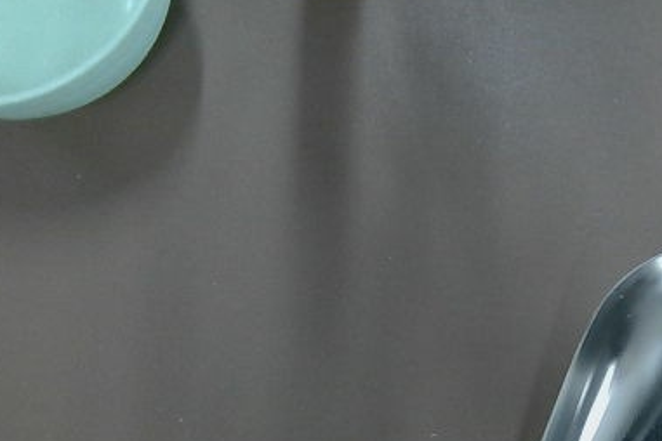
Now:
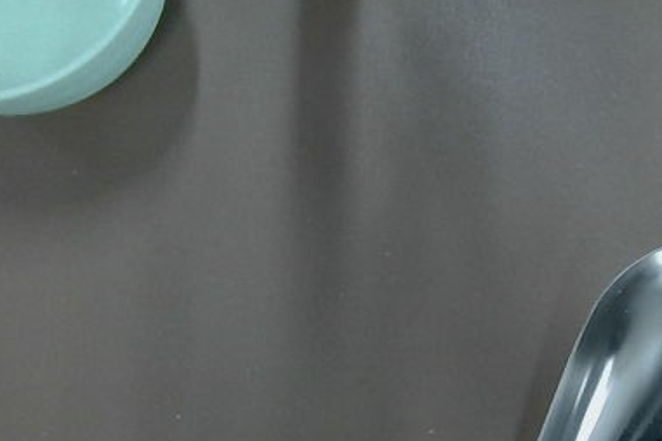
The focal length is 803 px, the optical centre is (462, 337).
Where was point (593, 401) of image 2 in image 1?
[595, 406]
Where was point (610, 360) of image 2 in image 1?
[612, 365]
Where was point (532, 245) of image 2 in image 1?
[534, 250]
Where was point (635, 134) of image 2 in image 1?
[636, 139]
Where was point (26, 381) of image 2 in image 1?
[29, 384]
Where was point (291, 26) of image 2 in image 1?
[294, 31]
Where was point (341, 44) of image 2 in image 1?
[344, 49]
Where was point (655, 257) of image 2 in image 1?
[657, 262]
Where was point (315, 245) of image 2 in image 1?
[318, 249]
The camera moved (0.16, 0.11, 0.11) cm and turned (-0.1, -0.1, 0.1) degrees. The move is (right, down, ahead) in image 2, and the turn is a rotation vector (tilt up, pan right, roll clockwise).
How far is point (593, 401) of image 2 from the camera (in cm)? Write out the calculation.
Same point in image 1: (595, 406)
Lens distortion: small
With the camera's turn undone = (595, 406) rotated by (0.1, 0.1, -0.1) degrees = (597, 404)
Parallax in x = 597 − 593 = 4 px, too small to triangulate
Depth ≈ 30.6 cm
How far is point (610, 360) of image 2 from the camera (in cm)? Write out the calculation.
Same point in image 1: (612, 365)
Lens distortion: small
With the camera's turn undone = (612, 365) rotated by (0.1, 0.1, -0.1) degrees = (613, 363)
Parallax in x = 613 − 610 = 3 px, too small to triangulate
Depth ≈ 30.4 cm
